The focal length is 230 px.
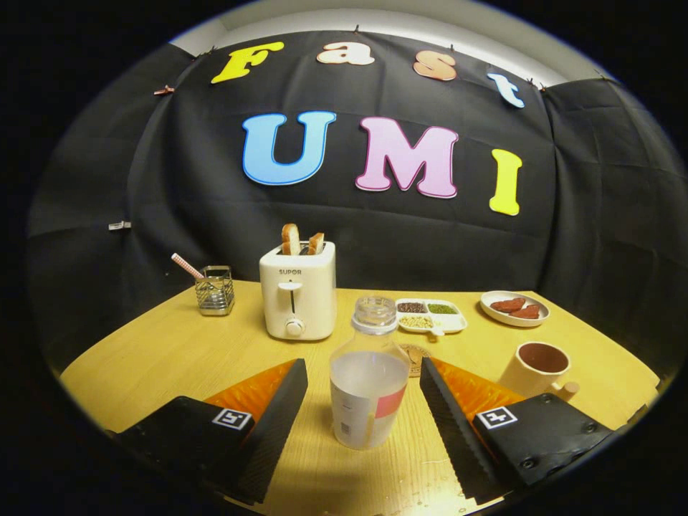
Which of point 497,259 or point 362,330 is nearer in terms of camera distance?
point 362,330

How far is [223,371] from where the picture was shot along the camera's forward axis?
0.282 metres

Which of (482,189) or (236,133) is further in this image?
(482,189)

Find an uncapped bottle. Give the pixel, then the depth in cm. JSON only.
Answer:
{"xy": [369, 387], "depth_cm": 13.2}

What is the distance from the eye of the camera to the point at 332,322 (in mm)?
412

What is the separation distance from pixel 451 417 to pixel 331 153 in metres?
0.753

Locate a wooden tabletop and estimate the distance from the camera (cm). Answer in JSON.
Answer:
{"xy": [190, 351], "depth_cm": 31.5}

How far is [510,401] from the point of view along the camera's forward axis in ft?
0.215

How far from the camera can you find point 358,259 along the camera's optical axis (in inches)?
28.86

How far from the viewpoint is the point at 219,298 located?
0.454m

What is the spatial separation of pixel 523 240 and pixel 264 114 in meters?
1.138

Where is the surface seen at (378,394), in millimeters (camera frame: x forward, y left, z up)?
(131, -20, -105)

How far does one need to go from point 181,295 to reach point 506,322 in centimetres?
84.9

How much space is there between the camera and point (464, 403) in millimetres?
76

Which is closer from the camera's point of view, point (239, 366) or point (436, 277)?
point (239, 366)

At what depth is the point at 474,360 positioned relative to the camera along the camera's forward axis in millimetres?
313

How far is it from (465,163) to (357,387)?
2.784 feet

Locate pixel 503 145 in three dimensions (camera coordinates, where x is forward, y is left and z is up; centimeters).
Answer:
(68.6, -62.8, 54.1)

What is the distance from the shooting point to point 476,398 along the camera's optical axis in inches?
3.03
